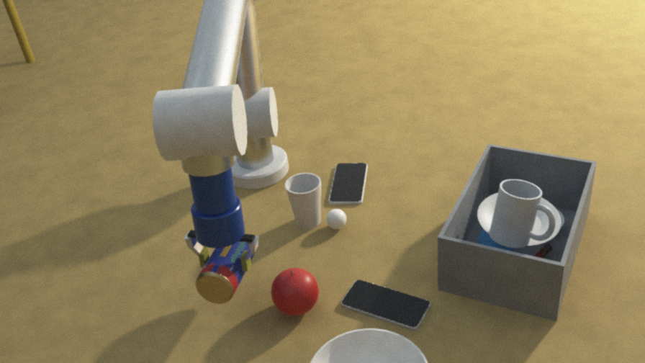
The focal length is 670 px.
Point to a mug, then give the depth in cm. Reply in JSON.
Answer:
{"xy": [518, 214], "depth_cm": 107.6}

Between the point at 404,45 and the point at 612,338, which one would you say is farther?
the point at 404,45

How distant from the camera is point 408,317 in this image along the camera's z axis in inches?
43.61

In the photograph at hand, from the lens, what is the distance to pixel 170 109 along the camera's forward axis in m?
0.962

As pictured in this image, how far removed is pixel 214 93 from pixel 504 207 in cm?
49.7

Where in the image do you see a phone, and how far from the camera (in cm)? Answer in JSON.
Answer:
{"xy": [386, 305], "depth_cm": 113.7}

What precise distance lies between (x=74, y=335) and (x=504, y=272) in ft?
2.430

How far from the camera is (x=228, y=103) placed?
956 mm

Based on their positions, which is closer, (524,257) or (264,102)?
(524,257)

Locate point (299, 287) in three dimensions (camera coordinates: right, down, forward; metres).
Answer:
(-0.039, 0.175, 1.107)

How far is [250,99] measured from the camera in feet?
4.573

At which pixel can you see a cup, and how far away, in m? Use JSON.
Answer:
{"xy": [307, 201], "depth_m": 1.290}

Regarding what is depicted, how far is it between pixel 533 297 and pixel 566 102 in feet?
2.392

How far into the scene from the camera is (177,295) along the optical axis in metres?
1.221

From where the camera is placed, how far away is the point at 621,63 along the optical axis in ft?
5.831

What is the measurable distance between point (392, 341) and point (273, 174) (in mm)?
553

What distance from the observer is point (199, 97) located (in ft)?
3.172

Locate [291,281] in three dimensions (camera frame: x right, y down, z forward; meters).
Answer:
(-0.051, 0.167, 1.112)

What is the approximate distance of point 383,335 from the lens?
1.031 meters
